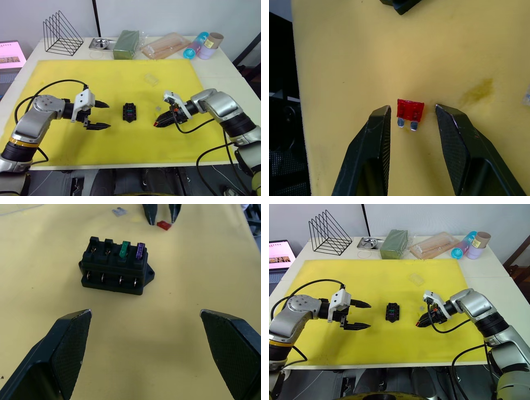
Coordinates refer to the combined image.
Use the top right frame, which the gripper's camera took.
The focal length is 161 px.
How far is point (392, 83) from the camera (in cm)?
11.2
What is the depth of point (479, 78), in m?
0.086
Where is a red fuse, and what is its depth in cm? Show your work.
Pixel: (410, 110)
Opposite edges: (397, 113), (421, 117)
Apparent size = √((421 − 397)² + (117 − 113)²) = 24 px
Physical size ≈ 1.5 cm
Distance = focal length × physical size / apparent size = 161 × 1.5 / 24 = 10.1 cm
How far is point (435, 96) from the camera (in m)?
0.096
